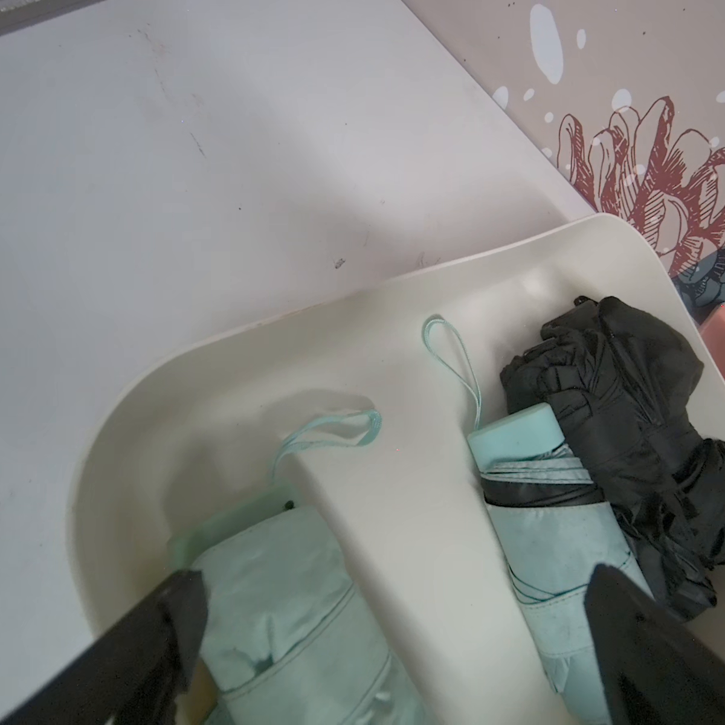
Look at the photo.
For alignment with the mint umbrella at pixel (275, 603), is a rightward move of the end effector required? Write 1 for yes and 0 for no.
0
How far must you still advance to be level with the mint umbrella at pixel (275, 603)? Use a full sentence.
For the fingertips to be even with the mint umbrella at pixel (275, 603), the arm must advance 0.029 metres.
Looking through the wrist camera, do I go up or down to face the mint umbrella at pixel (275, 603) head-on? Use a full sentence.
In my own camera frame, to point at the mint umbrella at pixel (275, 603) I have to go down.
